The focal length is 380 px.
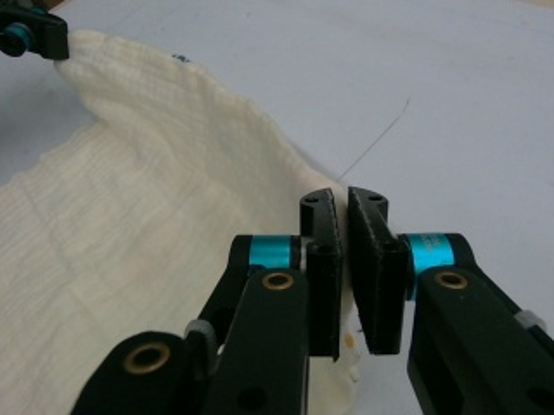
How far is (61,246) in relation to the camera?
24.0cm

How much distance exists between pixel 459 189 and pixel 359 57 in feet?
0.411

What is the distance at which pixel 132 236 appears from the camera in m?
0.226

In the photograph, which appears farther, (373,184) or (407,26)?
(407,26)

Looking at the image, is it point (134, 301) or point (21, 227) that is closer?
point (134, 301)

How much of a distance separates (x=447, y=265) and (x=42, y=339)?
212 mm

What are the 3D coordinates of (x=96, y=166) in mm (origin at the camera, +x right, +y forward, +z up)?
(-128, 274, 29)

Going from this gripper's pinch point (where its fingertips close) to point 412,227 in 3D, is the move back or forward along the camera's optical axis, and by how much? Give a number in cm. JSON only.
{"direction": "forward", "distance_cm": 6.2}

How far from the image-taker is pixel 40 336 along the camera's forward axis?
206 mm

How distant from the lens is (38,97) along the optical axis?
0.362m

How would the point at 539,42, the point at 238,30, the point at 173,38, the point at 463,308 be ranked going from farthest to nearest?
1. the point at 173,38
2. the point at 238,30
3. the point at 539,42
4. the point at 463,308

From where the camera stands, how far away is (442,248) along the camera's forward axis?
0.079 m

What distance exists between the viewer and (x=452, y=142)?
0.633ft

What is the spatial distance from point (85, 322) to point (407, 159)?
189 mm

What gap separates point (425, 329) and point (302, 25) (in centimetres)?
28.5

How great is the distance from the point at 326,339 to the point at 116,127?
0.825 ft

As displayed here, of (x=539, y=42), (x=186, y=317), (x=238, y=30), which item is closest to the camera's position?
(x=186, y=317)

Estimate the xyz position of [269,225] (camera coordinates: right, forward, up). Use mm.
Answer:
(-4, 191, -9)

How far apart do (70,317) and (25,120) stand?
0.735 feet

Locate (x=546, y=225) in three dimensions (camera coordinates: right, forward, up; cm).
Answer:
(11.6, 15.5, -0.8)

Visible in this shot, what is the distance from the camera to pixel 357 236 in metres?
0.094

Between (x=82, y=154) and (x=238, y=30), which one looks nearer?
(x=82, y=154)

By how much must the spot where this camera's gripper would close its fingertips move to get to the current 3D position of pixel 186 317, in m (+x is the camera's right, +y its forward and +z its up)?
(-0.060, 0.073, -0.047)

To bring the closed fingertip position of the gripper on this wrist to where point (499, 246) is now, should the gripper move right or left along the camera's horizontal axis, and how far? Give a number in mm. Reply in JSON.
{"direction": "right", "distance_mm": 80}

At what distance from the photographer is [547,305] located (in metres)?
0.138

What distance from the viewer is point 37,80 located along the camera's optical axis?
38.6 cm

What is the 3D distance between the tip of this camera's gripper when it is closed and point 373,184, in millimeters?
91
